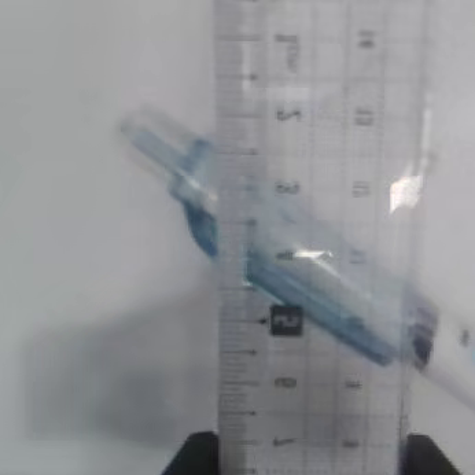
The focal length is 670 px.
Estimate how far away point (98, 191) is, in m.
0.117
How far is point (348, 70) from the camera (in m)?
0.105
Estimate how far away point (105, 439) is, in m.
0.131
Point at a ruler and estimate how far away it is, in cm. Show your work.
Location: (319, 76)
Opposite edges: (220, 329), (401, 329)
Apparent size = 401 - 220 = 181 px
Actual size: about 3.1 cm
Depth = focal length * actual size / apparent size = 670 * 3.1 / 181 = 11.5 cm
